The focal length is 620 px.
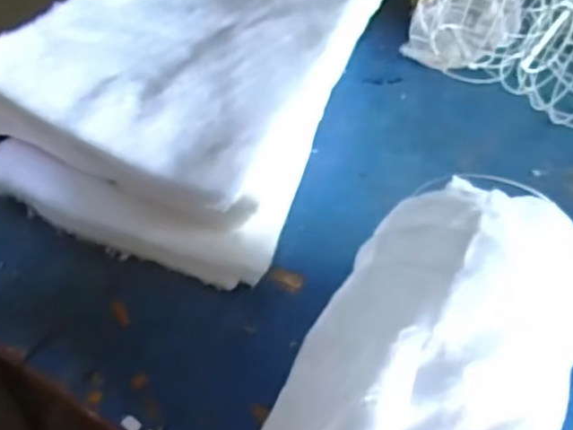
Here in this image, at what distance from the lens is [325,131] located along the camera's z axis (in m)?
0.63

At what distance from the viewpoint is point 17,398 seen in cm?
95.0

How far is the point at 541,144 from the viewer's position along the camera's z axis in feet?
2.14

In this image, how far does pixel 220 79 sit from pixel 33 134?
167mm

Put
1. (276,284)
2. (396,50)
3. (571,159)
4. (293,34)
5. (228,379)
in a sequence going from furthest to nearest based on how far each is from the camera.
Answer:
(396,50) > (571,159) > (293,34) > (276,284) > (228,379)

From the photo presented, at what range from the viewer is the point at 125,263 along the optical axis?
1.655ft

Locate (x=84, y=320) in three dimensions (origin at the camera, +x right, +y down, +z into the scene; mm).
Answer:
(-156, 82, 466)

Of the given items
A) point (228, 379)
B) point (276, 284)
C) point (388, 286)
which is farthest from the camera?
point (276, 284)

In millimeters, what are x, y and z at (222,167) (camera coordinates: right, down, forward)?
(-49, -36, 468)

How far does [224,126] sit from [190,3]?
0.19m

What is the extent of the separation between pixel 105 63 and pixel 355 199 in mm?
258

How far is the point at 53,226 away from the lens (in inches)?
20.16

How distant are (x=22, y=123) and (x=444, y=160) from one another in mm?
394

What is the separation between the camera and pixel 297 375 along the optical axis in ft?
1.30

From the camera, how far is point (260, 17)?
0.60m

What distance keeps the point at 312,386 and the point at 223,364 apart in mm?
92

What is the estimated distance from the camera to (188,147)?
48.7 centimetres

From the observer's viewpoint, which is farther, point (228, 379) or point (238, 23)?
point (238, 23)

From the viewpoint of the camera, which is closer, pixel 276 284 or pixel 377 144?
pixel 276 284

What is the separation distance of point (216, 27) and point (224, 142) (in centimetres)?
16.5

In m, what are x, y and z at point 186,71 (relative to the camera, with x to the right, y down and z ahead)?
(-0.089, -0.129, 0.544)

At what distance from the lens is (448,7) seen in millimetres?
757
